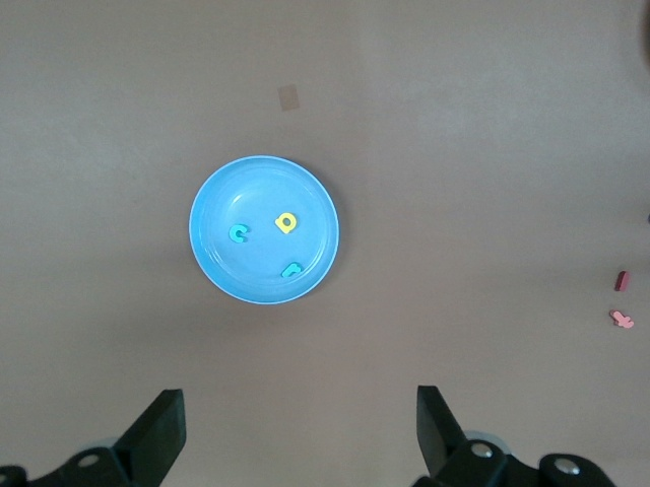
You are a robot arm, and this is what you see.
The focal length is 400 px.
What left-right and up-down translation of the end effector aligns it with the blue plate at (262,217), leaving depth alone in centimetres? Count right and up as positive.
[-7.9, +7.1]
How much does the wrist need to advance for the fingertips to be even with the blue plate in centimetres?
37.5
